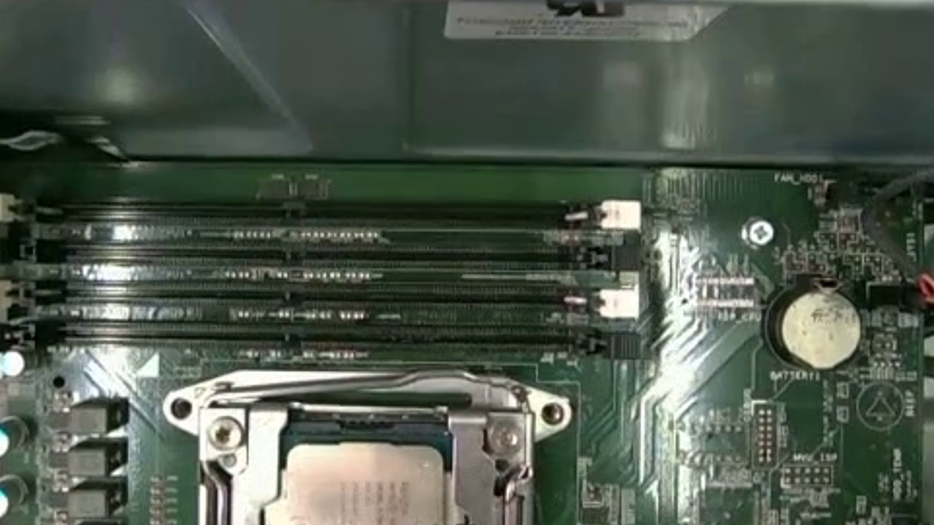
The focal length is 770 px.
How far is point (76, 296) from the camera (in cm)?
19.6
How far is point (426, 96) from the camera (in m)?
0.13
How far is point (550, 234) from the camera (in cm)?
19.5
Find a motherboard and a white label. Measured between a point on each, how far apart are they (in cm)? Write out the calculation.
Motherboard: at (55, 368), depth ≈ 19.8 cm
White label: at (564, 18), depth ≈ 8.9 cm
Gap in the image plane ≈ 12.2 cm
Depth gap = 19.8 - 8.9 = 10.9 cm
Total distance = √(gap in the image plane² + depth gap²) = √(12.2² + 10.9²) = 16.4 cm
